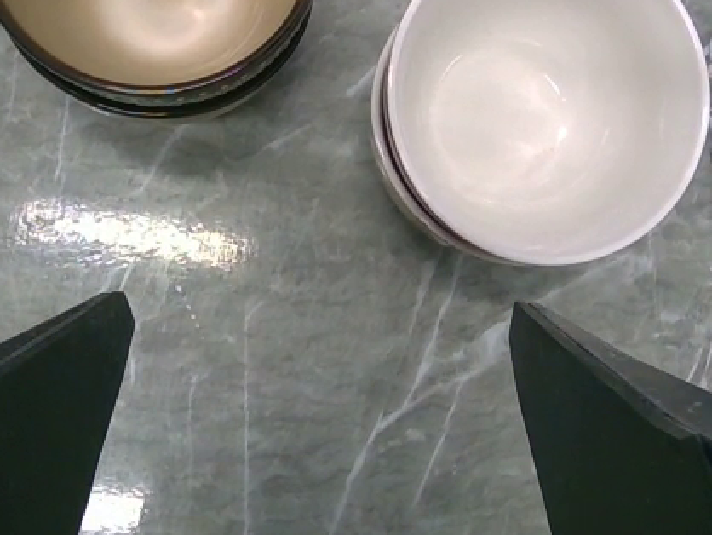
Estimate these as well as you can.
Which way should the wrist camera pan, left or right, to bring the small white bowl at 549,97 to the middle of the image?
Right
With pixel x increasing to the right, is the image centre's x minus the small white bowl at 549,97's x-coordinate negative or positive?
Negative
